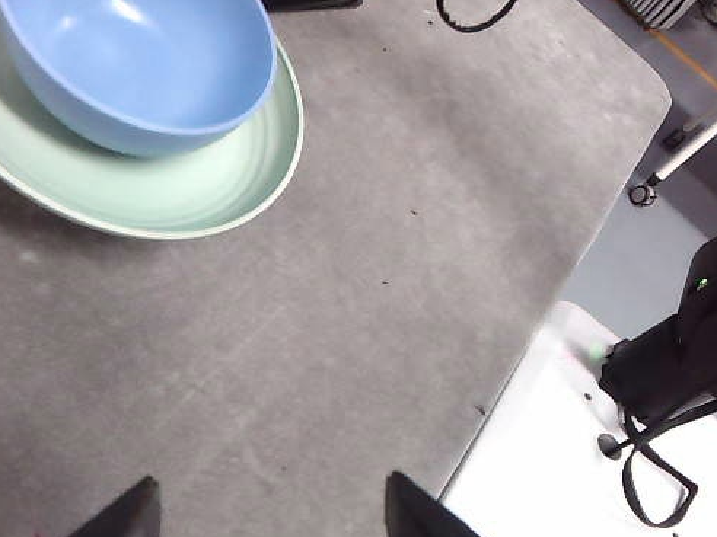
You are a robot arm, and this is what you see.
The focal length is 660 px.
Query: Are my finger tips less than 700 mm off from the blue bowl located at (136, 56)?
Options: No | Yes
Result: Yes
